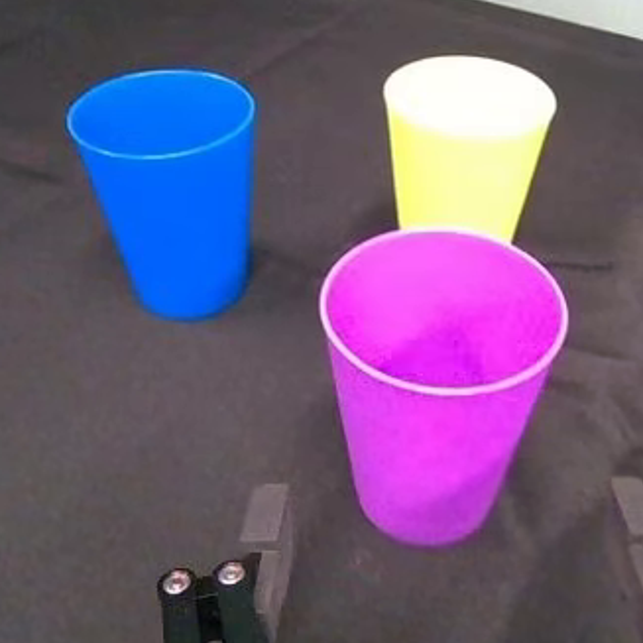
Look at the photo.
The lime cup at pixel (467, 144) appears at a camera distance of 268 millimetres.
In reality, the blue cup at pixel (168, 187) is 53 millimetres wide.
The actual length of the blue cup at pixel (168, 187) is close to 95 millimetres.
